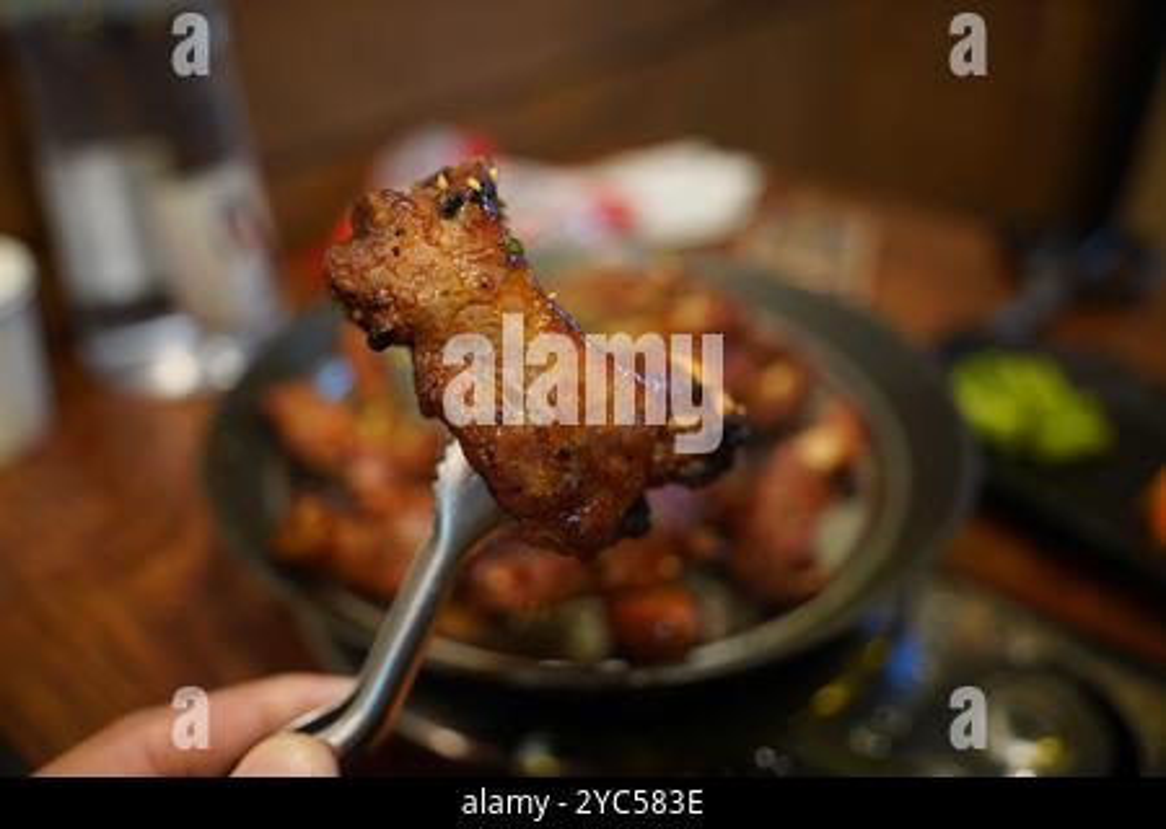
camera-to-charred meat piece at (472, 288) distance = 408 millimetres.
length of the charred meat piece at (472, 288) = 103 millimetres.
